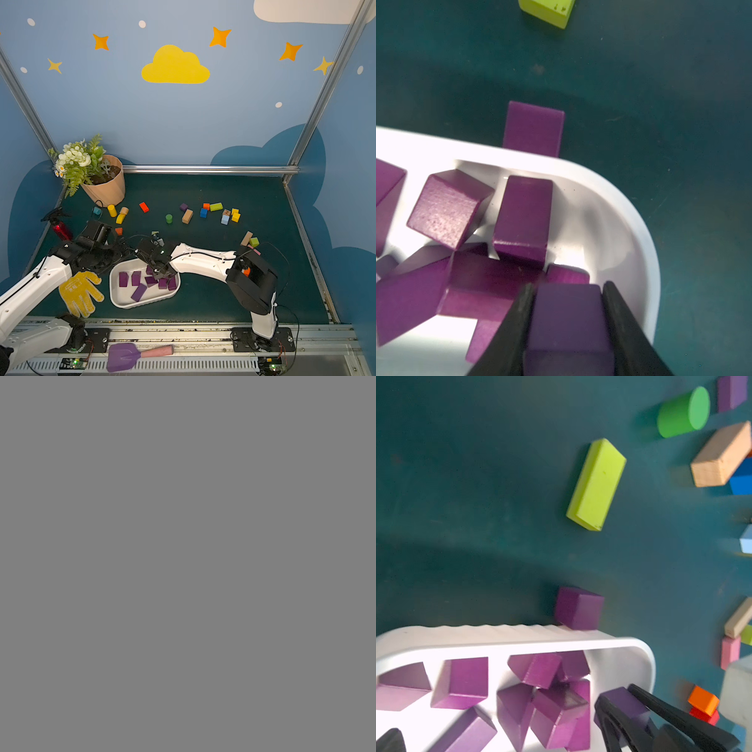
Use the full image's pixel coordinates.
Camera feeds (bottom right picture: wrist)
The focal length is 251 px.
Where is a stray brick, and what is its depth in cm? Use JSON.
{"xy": [579, 607], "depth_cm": 20.7}
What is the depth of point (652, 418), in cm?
23.2
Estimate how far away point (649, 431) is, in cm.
23.5
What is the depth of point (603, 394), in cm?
20.1
